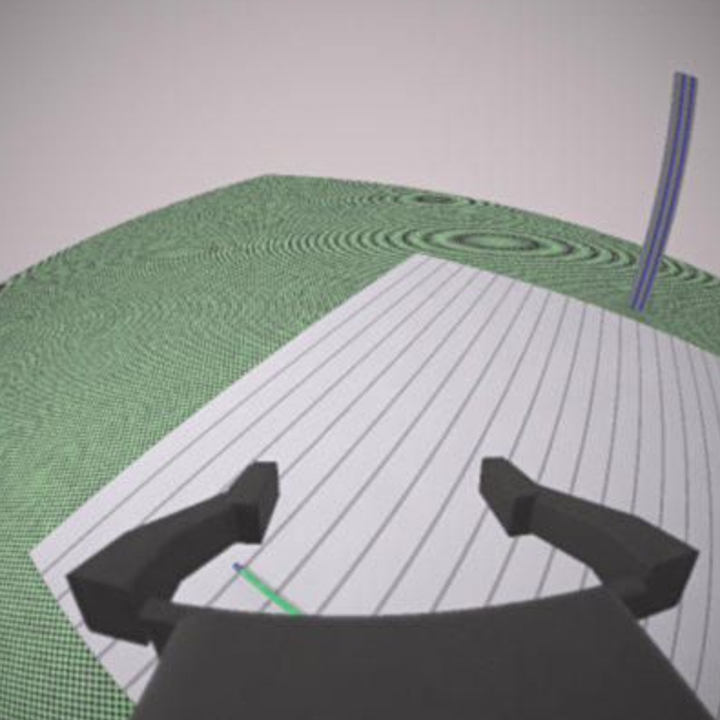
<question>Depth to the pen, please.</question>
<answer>~34.5 centimetres</answer>
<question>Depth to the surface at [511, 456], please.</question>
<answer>~47.7 centimetres</answer>
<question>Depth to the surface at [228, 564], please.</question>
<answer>~37.3 centimetres</answer>
